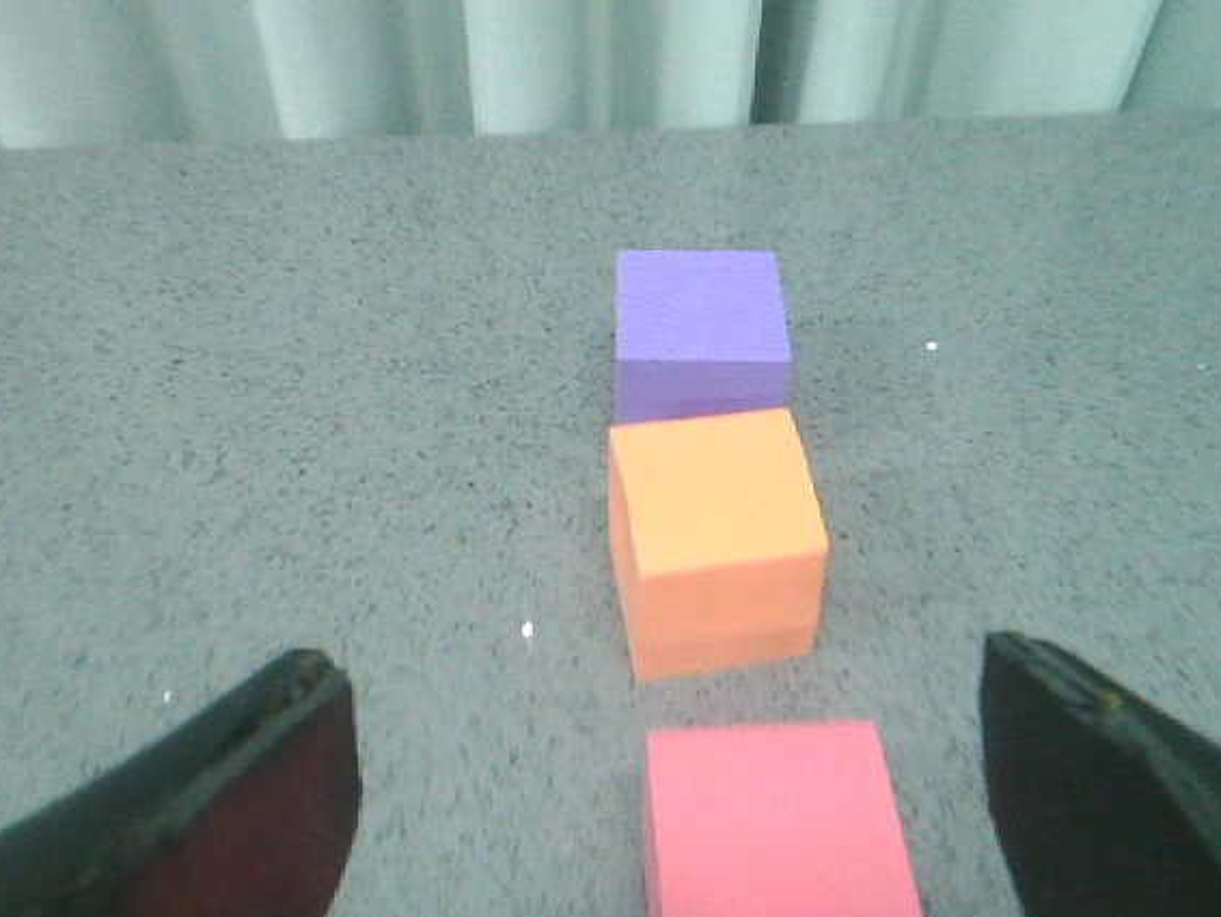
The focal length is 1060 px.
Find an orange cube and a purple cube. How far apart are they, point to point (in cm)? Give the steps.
Orange cube: pixel (717, 529), depth: about 31.0 cm
Purple cube: pixel (702, 346), depth: about 36.5 cm
Gap in the image plane: about 6.0 cm
Depth gap = 36.5 - 31.0 = 5.5 cm
Distance = sqrt(gap in the image plane^2 + depth gap^2) = sqrt(6.0^2 + 5.5^2) = 8.1 cm
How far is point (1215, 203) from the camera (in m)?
0.532
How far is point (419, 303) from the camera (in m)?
0.463
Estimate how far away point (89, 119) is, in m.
0.534
